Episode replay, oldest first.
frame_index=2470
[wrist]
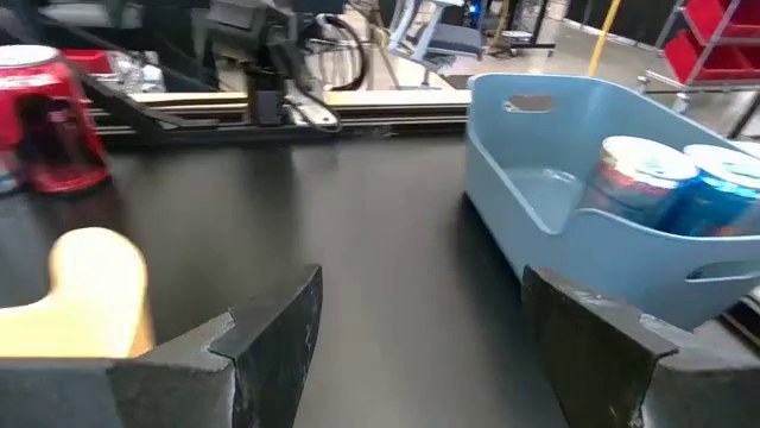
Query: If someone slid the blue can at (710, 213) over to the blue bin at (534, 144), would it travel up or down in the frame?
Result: Up.
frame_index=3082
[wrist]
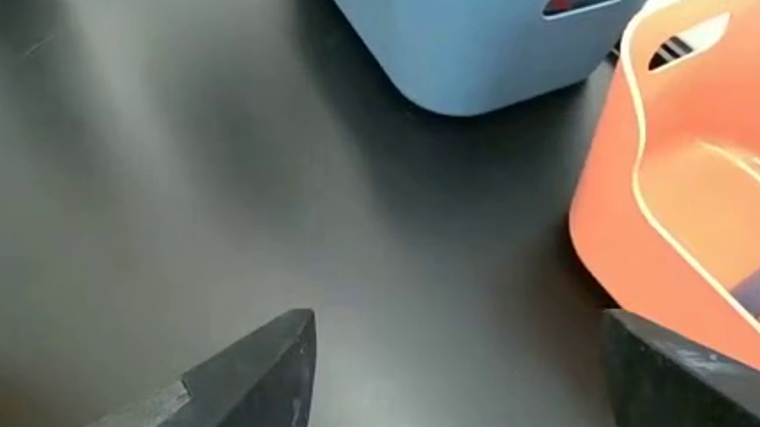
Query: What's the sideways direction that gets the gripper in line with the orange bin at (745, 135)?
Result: Right.
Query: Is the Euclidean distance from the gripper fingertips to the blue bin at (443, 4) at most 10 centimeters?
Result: No.
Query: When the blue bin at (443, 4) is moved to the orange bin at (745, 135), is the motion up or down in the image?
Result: Down.
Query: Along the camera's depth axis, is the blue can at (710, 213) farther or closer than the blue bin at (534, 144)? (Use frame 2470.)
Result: Closer.
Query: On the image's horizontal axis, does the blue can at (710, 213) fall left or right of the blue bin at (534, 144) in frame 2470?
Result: Right.
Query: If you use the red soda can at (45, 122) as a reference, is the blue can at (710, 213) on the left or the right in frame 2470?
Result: Right.
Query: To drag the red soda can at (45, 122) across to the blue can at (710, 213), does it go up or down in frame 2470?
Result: Down.
